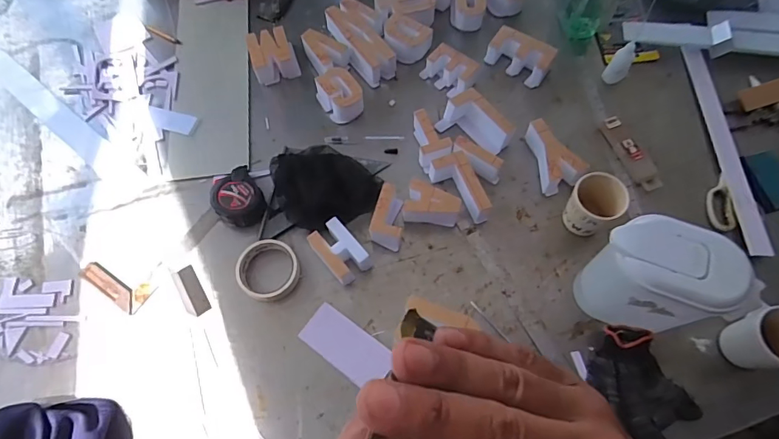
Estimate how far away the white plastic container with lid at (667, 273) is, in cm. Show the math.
Edges: (580, 270), (762, 303)
Real size ~ 23.6 cm
Size in the image = sqrt((762 - 580)**2 + (303 - 270)**2) = 185 px
Focal length ~ 460 px
Distance from the camera = focal length * real size / size in the image = 460 * 23.6 / 185 = 58.7 cm
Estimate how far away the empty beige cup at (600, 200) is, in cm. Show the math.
Edges: (565, 204), (629, 204)
Real size ~ 9.5 cm
Size in the image = 629 - 565 = 64 px
Distance from the camera = focal length * real size / size in the image = 460 * 9.5 / 64 = 68.3 cm
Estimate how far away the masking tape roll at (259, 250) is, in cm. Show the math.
Edges: (235, 270), (300, 270)
Real size ~ 9.8 cm
Size in the image = 300 - 235 = 65 px
Distance from the camera = focal length * real size / size in the image = 460 * 9.8 / 65 = 69.4 cm
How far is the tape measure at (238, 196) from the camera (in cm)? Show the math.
Edges: (224, 176), (253, 225)
Real size ~ 9.1 cm
Size in the image = sqrt((253 - 224)**2 + (225 - 176)**2) = 57 px
Distance from the camera = focal length * real size / size in the image = 460 * 9.1 / 57 = 73.4 cm
